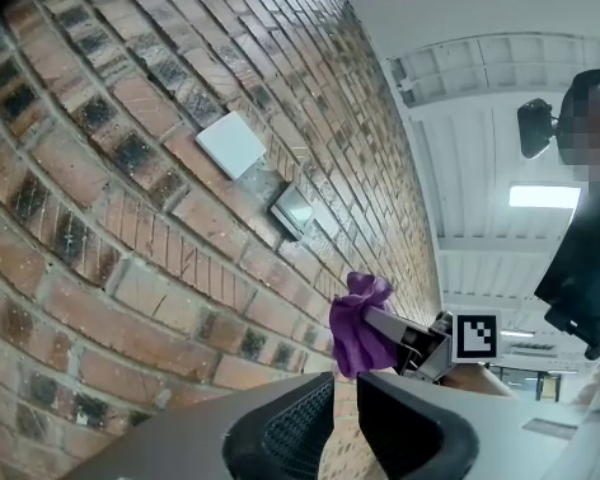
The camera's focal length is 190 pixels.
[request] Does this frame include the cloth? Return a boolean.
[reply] true
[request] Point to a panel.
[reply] <295, 211>
